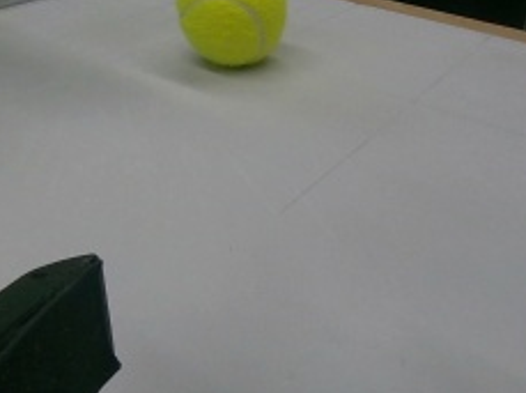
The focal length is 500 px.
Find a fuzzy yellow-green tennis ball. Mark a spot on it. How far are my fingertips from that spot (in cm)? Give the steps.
Where the fingertips would meet: pixel (351, 286), depth: about 11.2 cm
Fuzzy yellow-green tennis ball: pixel (233, 10), depth: about 27.7 cm
Ahead = object depth - fingertip depth = 27.7 - 11.2 = 16.5 cm
Right of the fingertips: about -5.2 cm
Down from the fingertips: about -14.4 cm
Distance = sqrt(ahead^2 + right^2 + down^2) = sqrt(16.5^2 + (-5.2)^2 + (-14.4)^2) = 22.5 cm
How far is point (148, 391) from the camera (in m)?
0.145
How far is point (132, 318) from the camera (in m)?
0.164
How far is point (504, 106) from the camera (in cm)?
29.6
